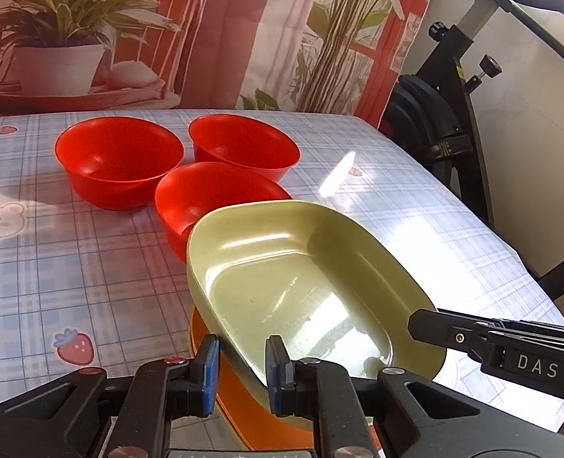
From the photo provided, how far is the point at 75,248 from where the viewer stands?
274mm

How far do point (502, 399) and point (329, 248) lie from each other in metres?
0.236

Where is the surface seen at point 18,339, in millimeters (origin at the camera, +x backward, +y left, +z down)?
(-201, 172, 71)

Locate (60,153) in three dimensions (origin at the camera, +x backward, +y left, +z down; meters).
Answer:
(-0.284, 0.187, -0.068)

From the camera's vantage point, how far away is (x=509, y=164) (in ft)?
3.237

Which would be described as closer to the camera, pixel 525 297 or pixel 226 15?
pixel 525 297

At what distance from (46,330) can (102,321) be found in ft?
0.133

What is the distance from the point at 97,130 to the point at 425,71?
0.847 metres

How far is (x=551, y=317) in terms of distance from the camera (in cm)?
42.9

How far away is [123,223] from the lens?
313 mm

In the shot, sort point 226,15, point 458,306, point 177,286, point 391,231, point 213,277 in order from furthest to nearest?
1. point 226,15
2. point 391,231
3. point 458,306
4. point 177,286
5. point 213,277

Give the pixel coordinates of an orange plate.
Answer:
(248, 423)

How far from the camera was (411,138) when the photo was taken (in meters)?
0.948

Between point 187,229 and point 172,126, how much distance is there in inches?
8.23

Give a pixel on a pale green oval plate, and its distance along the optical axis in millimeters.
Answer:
(299,295), 223 millimeters

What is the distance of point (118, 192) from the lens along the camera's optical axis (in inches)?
11.27

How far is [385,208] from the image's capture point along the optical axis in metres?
0.473

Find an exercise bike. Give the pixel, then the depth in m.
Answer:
(468,111), 0.812 m

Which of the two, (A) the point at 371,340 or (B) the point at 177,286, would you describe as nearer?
(A) the point at 371,340

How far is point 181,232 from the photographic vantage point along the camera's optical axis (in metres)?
0.314
